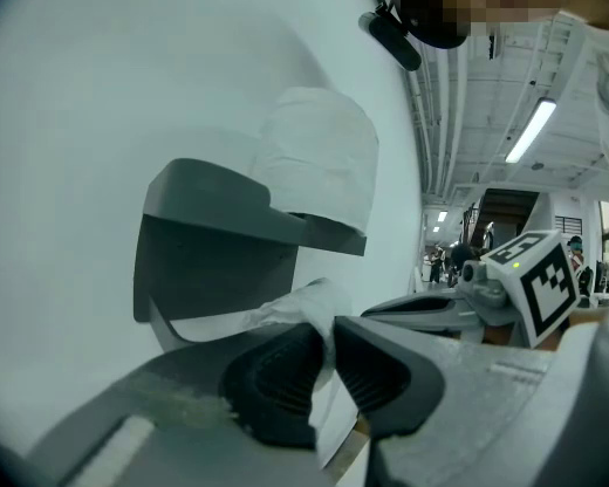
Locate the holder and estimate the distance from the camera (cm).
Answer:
(224, 238), 14.9 cm
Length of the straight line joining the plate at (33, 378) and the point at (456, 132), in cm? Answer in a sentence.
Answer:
I can't see the plate here.
